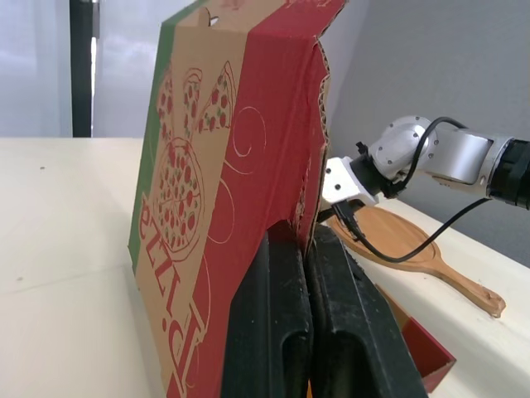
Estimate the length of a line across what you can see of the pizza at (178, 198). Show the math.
Actual size ≈ 7.0 cm
Edge pixels: (178, 138), (178, 256)
Size in pixels = 256 − 138 = 118 px
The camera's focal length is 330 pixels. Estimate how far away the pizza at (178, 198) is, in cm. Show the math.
Distance from the camera = focal length × actual size / size in pixels = 330 × 7.0 / 118 = 19.6 cm
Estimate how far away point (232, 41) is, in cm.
14.5
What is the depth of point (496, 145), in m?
0.296
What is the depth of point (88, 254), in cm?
35.0
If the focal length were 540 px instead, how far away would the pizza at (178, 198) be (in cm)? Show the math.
Distance from the camera = focal length × actual size / size in pixels = 540 × 7.0 / 118 = 32.0 cm
